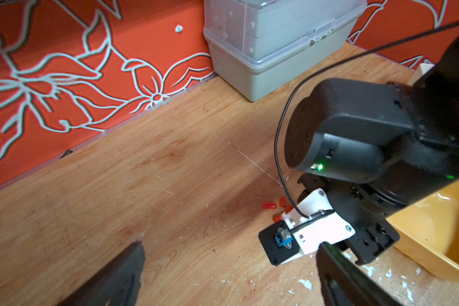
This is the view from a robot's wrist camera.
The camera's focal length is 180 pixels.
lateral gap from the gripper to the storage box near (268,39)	8 cm right
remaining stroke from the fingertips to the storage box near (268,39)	34 cm
